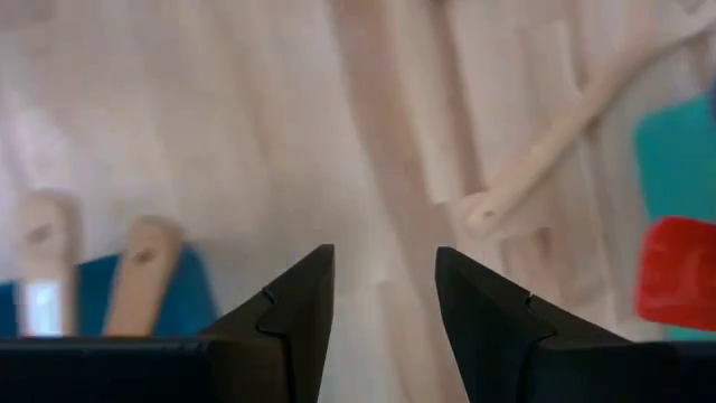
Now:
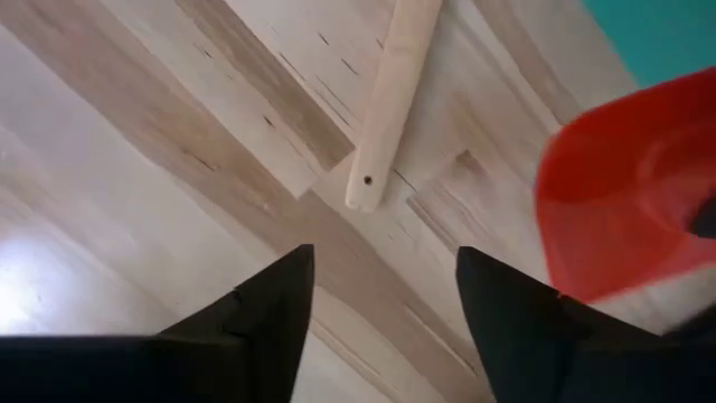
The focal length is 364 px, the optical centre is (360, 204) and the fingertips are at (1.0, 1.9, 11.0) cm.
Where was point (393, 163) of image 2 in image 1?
[507, 212]
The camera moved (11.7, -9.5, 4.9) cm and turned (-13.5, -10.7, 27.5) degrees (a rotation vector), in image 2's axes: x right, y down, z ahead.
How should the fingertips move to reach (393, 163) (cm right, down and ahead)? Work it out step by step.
Same point in image 1: (507, 212)
Lens distortion: small
Corrected for the turn = (507, 212) rotated by (13.5, 10.7, -27.5) degrees = (563, 26)
Shift in x = 563 − 393 = 170 px
Pixels from centre = 563 − 360 = 203 px
Depth = (focal length × move right − pixels from centre × move ahead) / shift = (364 × 11.7 − 203 × 4.9) / 170 = (4258.8 − 994.7) / 170 = 3264.1 / 170 = 19.2 cm
Right of the camera = (x − centre x) × depth / focal length = (393 − 360) × 19.2 / 364 = 1.7 cm
Down from the camera = (y − centre y) × depth / focal length = (163 − 204) × 19.2 / 364 = -2.2 cm
From the fingertips = (right, down, depth) − fingertips = (1.7, -2.2, 19.2) − (1.0, 1.9, 11.0) = (0.7, -4.1, 8.2) cm
Between the fingers? no
